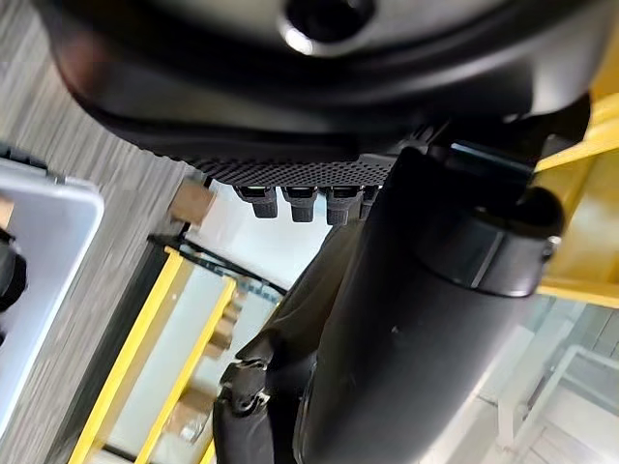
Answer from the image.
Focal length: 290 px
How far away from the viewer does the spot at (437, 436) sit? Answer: The depth is 0.087 meters.
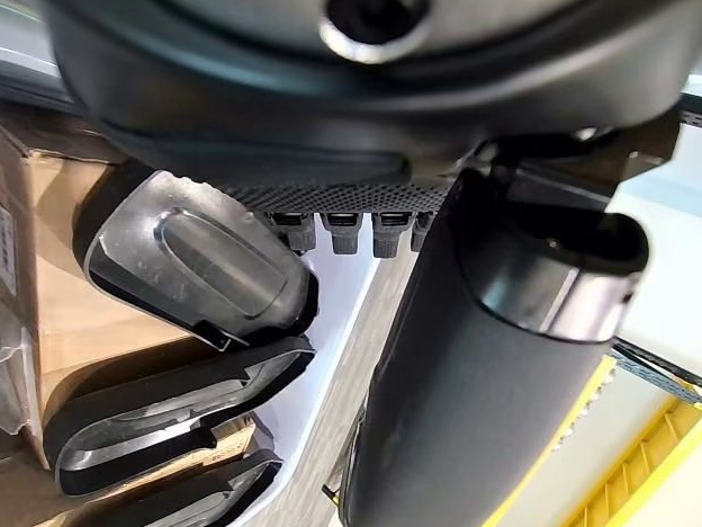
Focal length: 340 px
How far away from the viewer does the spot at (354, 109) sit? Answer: The depth is 0.052 meters.
